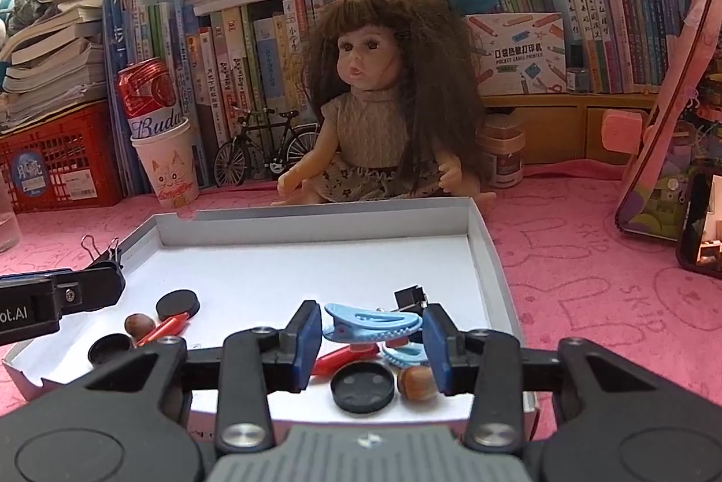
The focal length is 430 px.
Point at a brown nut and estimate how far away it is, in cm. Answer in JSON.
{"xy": [138, 324], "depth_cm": 25.3}
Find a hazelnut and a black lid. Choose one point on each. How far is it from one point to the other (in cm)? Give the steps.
Hazelnut: pixel (418, 383), depth ≈ 19.9 cm
Black lid: pixel (363, 387), depth ≈ 21.3 cm
Difference across the image ≈ 2.8 cm
Depth difference = 21.3 - 19.9 = 1.4 cm
Distance = √(difference across the image² + depth difference²) = √(2.8² + 1.4²) = 3.1 cm
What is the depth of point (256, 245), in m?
0.38
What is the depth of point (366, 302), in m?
0.29
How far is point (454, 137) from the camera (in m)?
0.41
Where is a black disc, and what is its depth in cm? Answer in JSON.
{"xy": [178, 302], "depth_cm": 28.5}
